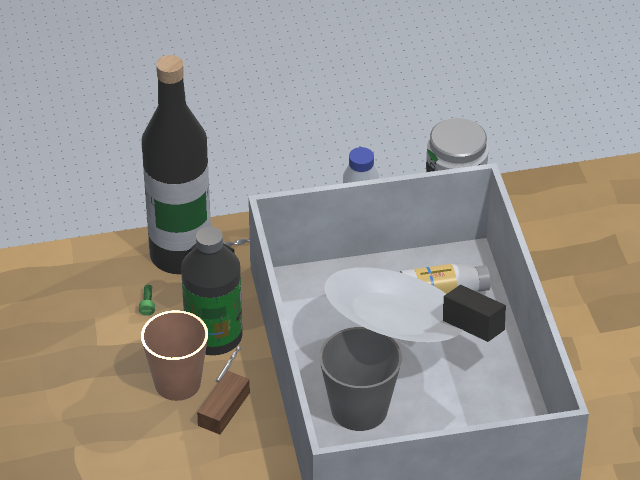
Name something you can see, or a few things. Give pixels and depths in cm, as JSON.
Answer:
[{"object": "bolt", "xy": [147, 302], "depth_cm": 264.8}, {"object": "bottle", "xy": [214, 290], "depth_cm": 253.8}]

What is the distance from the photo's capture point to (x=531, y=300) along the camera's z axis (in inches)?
100.59

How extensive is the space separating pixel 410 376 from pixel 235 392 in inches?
8.11

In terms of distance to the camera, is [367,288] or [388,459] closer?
[388,459]

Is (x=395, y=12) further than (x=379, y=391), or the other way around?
(x=395, y=12)

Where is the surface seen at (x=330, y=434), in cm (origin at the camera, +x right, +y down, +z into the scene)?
(1.2, 21.9, 252.6)

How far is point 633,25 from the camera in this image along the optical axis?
4281 mm

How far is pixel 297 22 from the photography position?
428.5cm

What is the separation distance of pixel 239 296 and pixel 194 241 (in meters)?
0.130

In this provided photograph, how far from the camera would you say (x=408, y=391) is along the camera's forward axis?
8.438 feet

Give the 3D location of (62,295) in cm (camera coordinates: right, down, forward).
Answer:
(-30.8, 6.6, 268.2)

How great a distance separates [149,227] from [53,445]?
1.018 ft

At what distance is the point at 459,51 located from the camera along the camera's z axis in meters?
4.226

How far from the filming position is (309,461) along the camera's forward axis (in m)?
2.393

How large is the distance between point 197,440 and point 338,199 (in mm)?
342

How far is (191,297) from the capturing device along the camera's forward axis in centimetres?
255.7

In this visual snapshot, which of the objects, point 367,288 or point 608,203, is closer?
point 367,288

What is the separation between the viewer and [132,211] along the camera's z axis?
3.918m
